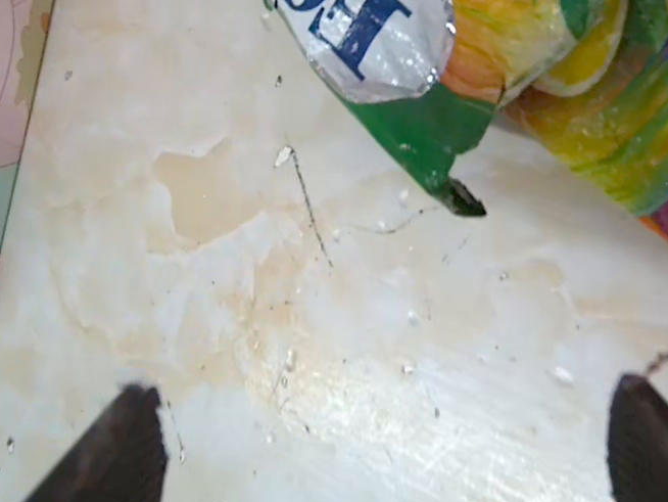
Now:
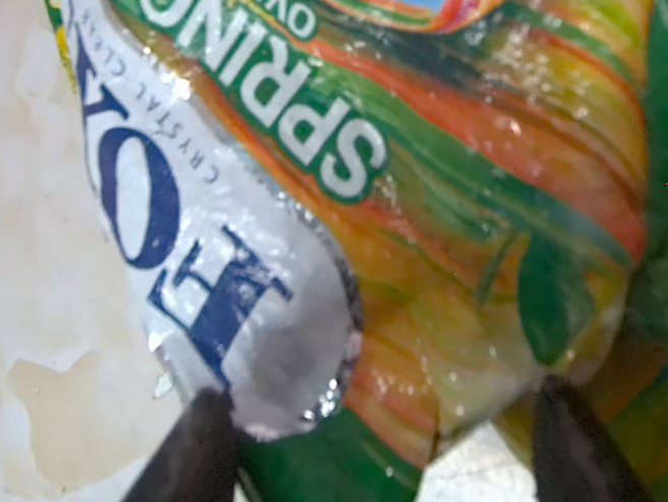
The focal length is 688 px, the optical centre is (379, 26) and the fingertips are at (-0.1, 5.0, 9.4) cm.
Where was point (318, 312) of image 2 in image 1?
[427, 23]
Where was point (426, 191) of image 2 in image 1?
out of view
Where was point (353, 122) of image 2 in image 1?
out of view
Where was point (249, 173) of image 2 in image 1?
out of view
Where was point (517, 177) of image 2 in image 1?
out of view
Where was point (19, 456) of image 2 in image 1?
[161, 223]
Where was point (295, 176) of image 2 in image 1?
out of view
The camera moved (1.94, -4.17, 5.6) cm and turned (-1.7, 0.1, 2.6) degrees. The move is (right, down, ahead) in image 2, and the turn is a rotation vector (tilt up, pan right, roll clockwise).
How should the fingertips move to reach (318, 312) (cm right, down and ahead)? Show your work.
In image 1: (427, 23)
Lens distortion: small
With the camera's turn undone = (427, 23) rotated by (1.7, -0.1, -2.6) degrees = (425, 0)
Shift in y = 0 - 312 = -312 px
Pixels from centre = 0 - 26 = -26 px
Depth = (focal length × move down - pixels from centre × move ahead) / shift = (688 × (-4.17) - (-26) × 5.6) / (-312) = (-2868.96 - (-145.6)) / (-312) = -2723.36 / (-312) = 8.7 cm
Right of the camera ≈ -0.8 cm
Down from the camera ≈ 3.4 cm
Offset = (right, down, depth) - fingertips = (-0.8, 3.4, 8.7) - (-0.1, 5.0, 9.4) = (-0.7, -1.6, -0.7) cm
Between the fingers? maybe
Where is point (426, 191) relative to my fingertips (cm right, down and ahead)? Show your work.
In image 1: out of view, so can't triangulate
Depth by eye ≈ 8.2 cm
Right of the camera ≈ 0.6 cm
Down from the camera ≈ 1.8 cm
Offset = (right, down, depth) - fingertips = (0.6, 1.8, 8.2) - (-0.1, 5.0, 9.4) = (0.7, -3.2, -1.2) cm
Between the fingers? no
